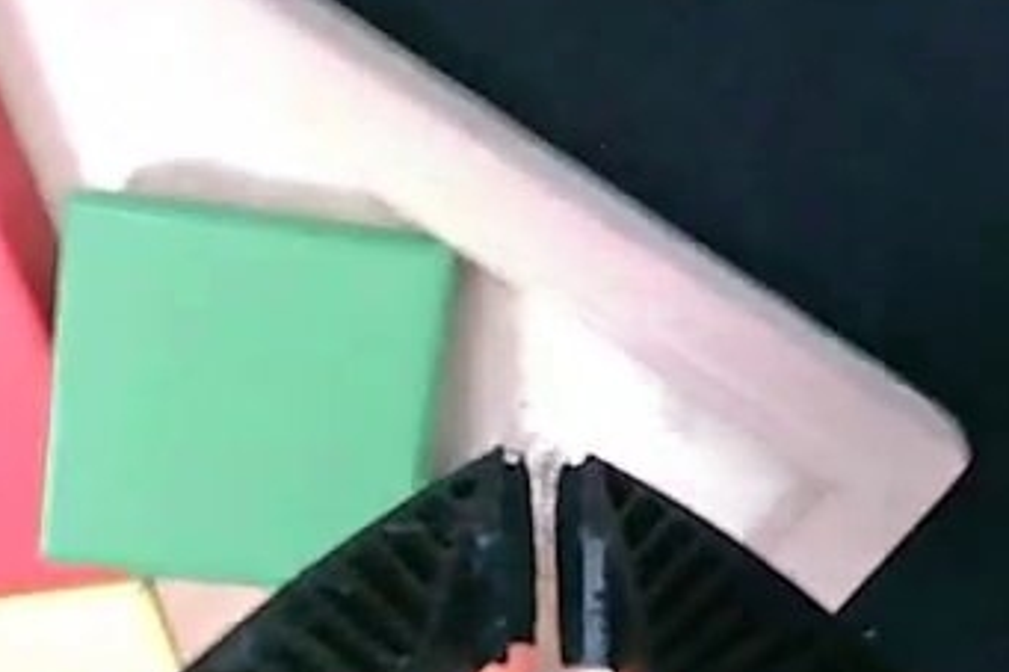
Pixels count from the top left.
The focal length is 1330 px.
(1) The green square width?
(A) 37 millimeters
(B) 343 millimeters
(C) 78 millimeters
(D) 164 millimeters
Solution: (A) 37 millimeters
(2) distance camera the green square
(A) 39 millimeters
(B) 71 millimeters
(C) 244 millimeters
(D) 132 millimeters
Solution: (D) 132 millimeters
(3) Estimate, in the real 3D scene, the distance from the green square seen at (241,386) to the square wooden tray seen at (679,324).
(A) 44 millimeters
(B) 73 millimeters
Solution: (A) 44 millimeters
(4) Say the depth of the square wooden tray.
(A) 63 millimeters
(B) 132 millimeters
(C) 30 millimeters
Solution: (B) 132 millimeters
